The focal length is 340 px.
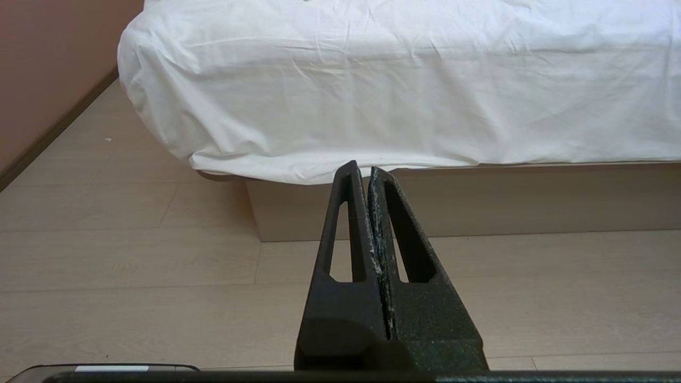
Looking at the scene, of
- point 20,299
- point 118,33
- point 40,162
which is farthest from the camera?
point 118,33

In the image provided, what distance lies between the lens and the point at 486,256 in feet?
2.963

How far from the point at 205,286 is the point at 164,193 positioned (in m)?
0.399

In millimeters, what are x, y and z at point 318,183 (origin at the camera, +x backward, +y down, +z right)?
(-659, -17, -44)

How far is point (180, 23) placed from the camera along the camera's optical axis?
582 mm

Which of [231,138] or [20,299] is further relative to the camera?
[20,299]

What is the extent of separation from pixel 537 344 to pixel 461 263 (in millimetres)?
240

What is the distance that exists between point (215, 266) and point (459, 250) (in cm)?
64.3

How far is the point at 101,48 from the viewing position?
5.091 feet

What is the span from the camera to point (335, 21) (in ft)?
1.873

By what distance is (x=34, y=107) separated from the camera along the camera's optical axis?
1.215m

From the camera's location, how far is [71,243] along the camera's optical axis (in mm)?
948

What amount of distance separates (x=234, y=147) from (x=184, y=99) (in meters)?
0.118

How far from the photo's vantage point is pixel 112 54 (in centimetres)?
162.6

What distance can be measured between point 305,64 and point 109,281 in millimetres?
741

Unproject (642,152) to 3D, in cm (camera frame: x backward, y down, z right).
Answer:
(-66.1, -7.8, 58.7)

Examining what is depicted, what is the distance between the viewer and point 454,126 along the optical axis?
0.633 m

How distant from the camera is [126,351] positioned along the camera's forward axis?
0.732 m

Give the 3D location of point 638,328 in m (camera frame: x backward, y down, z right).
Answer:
(-0.758, 0.304, 0.663)

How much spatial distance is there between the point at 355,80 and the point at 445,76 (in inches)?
6.00

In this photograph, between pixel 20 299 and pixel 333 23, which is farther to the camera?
pixel 20 299

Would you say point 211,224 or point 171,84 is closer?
point 171,84

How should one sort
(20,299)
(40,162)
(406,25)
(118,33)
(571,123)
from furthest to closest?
(118,33), (40,162), (20,299), (571,123), (406,25)
